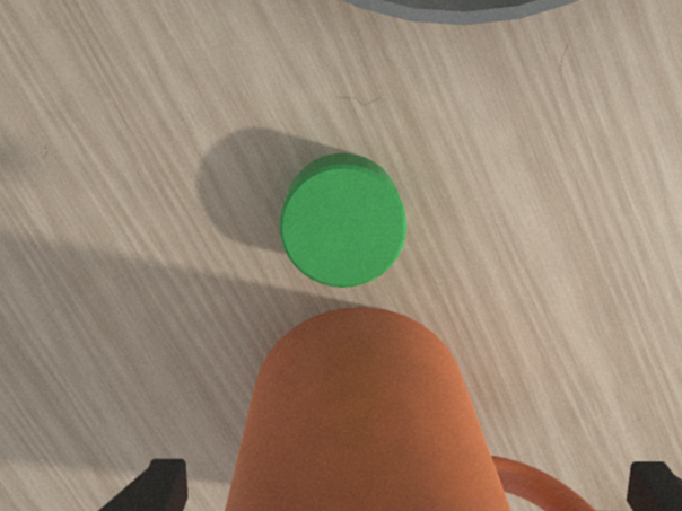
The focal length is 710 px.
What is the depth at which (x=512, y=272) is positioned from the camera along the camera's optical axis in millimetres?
221

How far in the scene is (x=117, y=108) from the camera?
0.205m

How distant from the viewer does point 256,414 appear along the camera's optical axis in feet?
0.621

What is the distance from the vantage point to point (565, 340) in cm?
22.7

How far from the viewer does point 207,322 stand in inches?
8.86

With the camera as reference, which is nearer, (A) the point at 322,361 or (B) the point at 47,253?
(A) the point at 322,361

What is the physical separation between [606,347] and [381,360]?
8.6 cm

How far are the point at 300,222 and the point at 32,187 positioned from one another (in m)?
0.085

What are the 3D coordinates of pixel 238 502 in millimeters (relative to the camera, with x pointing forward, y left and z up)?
(153, 22, -54)

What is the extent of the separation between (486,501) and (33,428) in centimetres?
16.2

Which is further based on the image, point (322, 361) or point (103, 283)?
point (103, 283)

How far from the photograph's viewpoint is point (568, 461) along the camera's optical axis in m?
0.241

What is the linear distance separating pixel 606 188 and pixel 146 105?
0.456 ft

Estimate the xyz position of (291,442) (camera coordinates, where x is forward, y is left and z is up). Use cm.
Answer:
(15.7, 1.1, -4.2)

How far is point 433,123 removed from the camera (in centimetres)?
20.7

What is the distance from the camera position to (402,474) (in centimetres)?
13.9
